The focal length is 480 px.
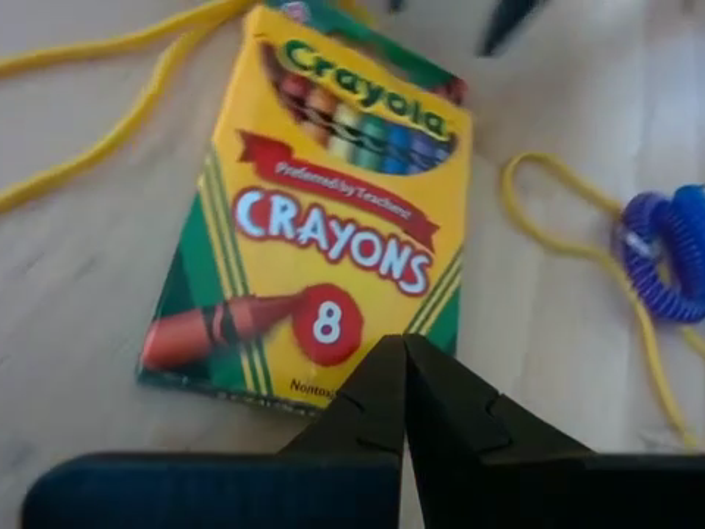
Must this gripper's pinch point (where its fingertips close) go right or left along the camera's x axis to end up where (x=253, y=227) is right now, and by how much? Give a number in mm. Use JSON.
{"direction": "left", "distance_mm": 31}

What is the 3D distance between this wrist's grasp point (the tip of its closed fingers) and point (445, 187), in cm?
4.2

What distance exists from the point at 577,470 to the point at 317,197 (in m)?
0.077

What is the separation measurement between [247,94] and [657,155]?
0.158 metres

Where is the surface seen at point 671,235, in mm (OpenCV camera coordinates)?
(110, -10, 162)

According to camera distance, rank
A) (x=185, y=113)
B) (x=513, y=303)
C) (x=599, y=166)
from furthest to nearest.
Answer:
(x=599, y=166) → (x=513, y=303) → (x=185, y=113)

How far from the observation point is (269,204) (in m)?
0.098

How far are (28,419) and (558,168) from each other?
0.149 metres

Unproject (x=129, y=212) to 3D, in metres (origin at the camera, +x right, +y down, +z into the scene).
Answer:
(-0.042, -0.010, 0.091)

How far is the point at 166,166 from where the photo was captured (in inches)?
3.79

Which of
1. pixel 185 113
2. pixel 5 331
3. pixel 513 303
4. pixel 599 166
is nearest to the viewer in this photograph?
pixel 5 331

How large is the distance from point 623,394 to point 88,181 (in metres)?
0.148

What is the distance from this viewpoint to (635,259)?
154 millimetres

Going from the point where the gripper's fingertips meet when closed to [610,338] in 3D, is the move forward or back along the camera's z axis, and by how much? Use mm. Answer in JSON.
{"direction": "forward", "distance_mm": 32}

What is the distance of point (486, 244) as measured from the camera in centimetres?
12.9

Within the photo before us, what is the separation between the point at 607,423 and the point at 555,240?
0.054 metres

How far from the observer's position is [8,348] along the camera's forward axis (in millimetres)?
77

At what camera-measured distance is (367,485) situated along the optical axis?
0.035 meters

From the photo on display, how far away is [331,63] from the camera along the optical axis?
0.113m

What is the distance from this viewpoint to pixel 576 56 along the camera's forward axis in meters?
0.172

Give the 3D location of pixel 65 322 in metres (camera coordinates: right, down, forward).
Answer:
(-0.049, 0.010, 0.081)

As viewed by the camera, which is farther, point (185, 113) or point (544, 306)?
point (544, 306)

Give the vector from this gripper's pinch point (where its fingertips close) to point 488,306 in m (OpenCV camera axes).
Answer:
(0.024, -0.009, 0.015)

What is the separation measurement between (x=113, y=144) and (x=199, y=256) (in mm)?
28

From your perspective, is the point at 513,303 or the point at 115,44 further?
the point at 513,303

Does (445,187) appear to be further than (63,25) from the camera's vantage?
Yes

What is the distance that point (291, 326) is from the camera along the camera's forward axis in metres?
0.094
